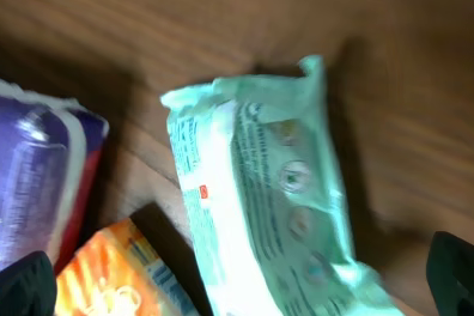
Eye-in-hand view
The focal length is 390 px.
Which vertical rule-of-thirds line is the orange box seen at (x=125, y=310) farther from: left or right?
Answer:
right
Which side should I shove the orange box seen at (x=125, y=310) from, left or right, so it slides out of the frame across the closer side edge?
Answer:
right
